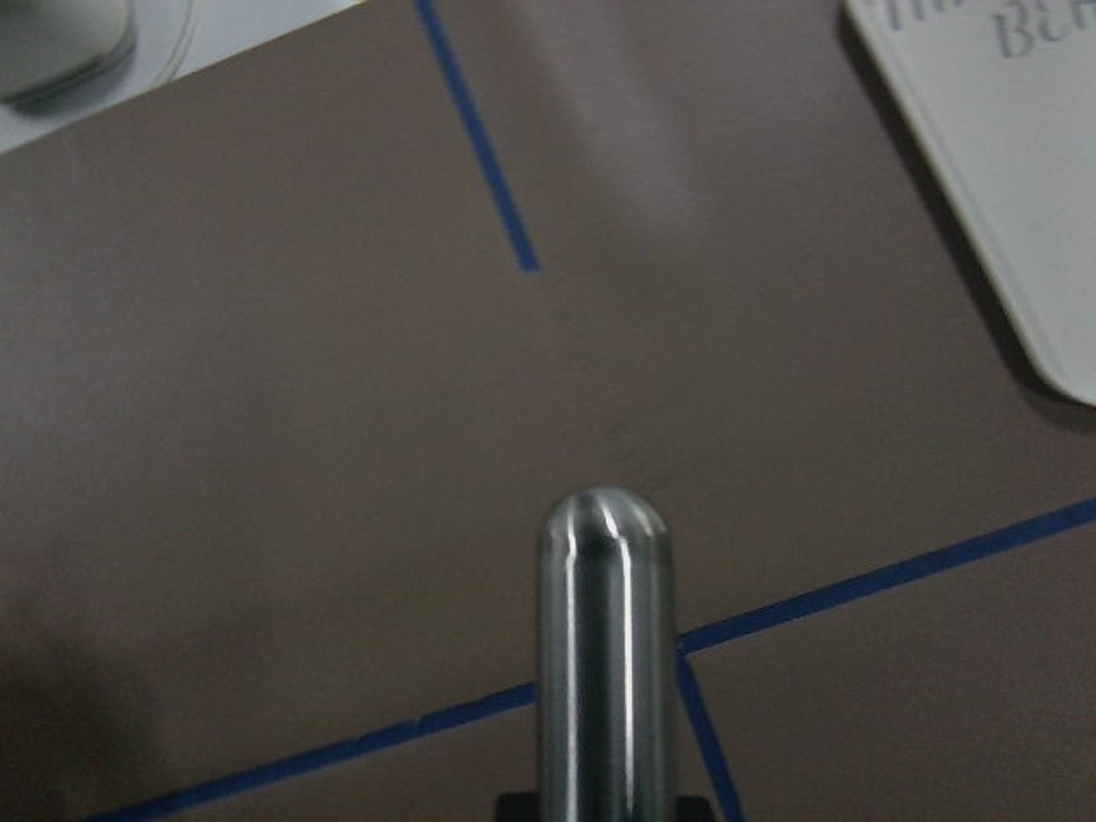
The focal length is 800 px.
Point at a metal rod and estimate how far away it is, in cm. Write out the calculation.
Location: (607, 702)
Edges: (540, 655), (672, 655)
Size in pixels = 672 − 540 = 132 px
Actual size ≈ 2.0 cm
Depth = focal length × actual size / size in pixels = 800 × 2.0 / 132 = 12.1 cm
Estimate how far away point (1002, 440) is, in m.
0.376
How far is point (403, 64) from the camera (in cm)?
45.1
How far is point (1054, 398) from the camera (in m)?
0.376
